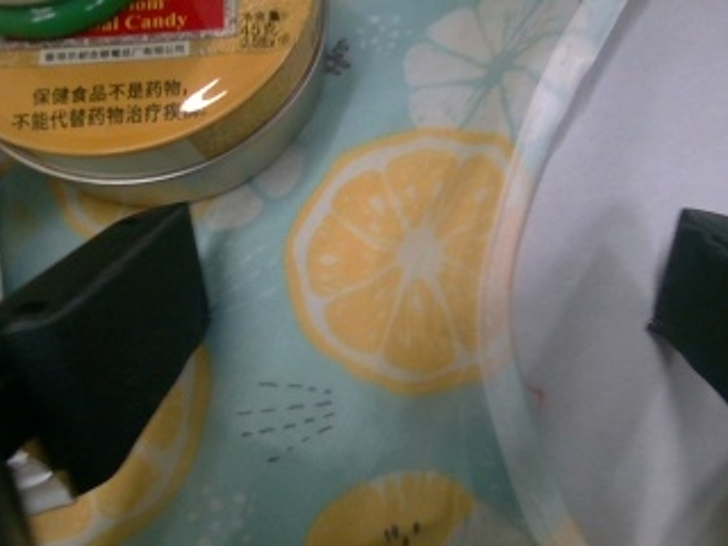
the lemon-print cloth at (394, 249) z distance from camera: 10 cm.
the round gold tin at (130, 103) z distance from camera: 8 cm.
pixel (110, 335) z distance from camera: 7 cm.
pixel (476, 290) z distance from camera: 9 cm.
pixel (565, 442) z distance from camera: 9 cm.
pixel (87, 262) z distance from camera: 7 cm.
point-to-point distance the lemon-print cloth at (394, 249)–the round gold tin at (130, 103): 5 cm.
